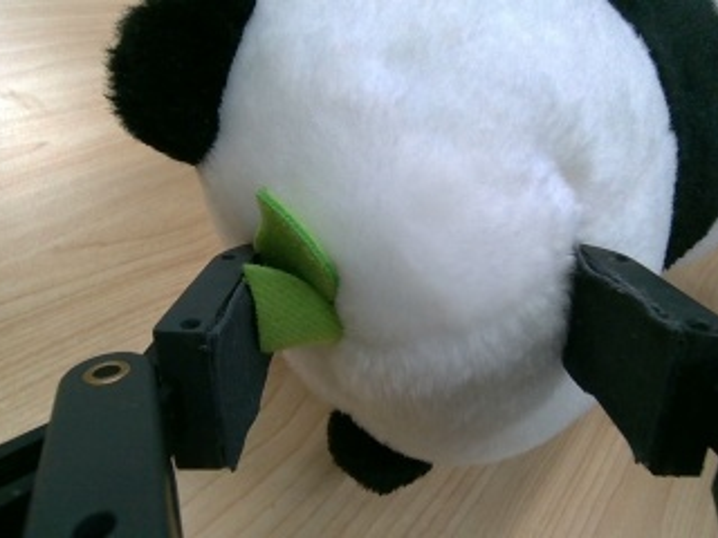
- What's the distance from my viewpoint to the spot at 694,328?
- ~2.7 in
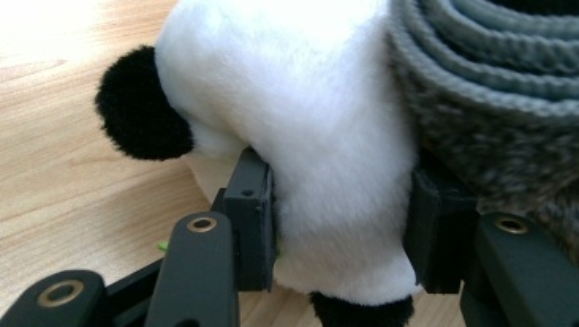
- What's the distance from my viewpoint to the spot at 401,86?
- ~3.7 in
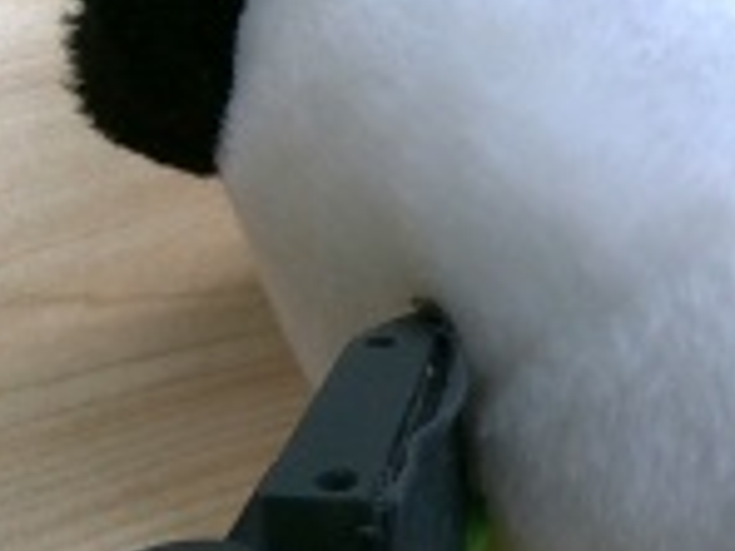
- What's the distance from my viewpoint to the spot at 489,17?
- ~4.0 in
